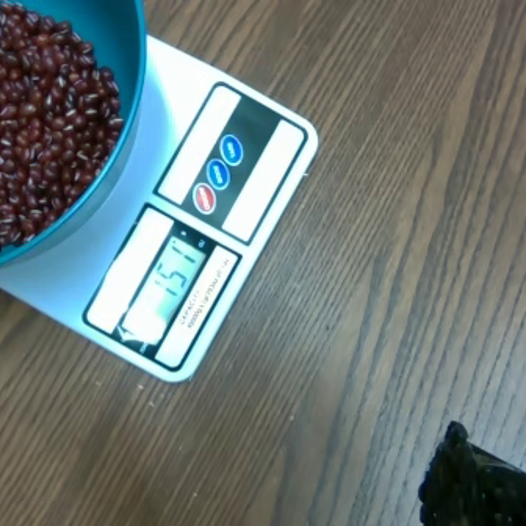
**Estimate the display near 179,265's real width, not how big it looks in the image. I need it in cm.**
1.9 cm

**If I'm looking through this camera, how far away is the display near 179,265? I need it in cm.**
25.4 cm

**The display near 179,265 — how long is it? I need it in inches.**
2.1 in

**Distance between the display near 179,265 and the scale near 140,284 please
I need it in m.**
0.022 m

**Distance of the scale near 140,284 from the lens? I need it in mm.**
254 mm

